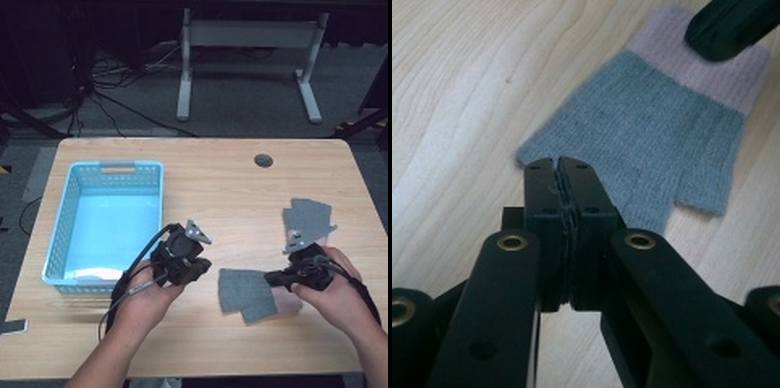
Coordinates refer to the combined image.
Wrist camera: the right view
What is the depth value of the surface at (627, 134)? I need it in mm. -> About 214mm
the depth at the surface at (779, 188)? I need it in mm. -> About 233mm
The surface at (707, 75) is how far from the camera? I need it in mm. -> About 244mm
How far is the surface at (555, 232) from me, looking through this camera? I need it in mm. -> About 86mm
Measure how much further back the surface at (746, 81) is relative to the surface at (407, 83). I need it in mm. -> About 57mm
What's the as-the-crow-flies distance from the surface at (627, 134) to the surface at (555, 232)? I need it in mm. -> About 139mm
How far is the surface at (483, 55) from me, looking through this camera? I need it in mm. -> About 214mm
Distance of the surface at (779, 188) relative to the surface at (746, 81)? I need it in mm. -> About 75mm
